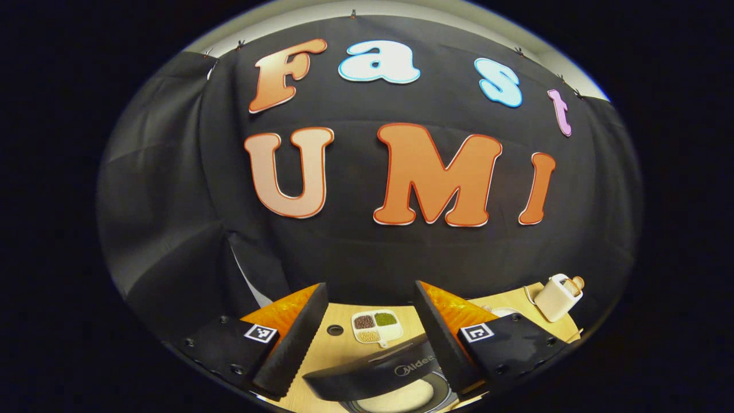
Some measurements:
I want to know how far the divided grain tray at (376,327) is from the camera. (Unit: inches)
19.3 inches

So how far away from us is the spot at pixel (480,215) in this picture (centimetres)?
47.9 centimetres

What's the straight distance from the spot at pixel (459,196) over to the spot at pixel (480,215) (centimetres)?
10.5 centimetres

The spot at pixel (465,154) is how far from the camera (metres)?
0.421 metres

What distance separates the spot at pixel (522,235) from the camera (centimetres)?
48.4 centimetres

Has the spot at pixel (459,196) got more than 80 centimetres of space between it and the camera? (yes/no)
no

